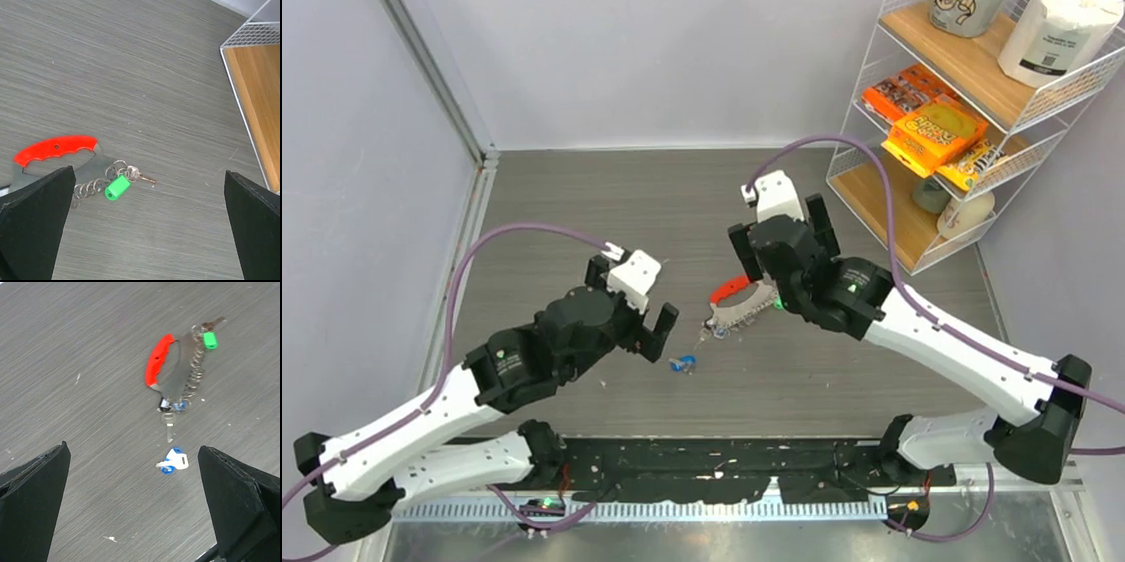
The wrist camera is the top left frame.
Fingertips: closer than 400 millimeters to the green key located at (117, 186)? (yes/no)
=> yes
Estimate how much forward motion is left before the fingertips draw level with the red curved clip located at (56, 148). Roughly is fine. Reply in plain English.
=> Approx. 161 millimeters.
The red curved clip located at (56, 148) sits on which side of the fingers, left or right? Reply in plain English.
=> Left.
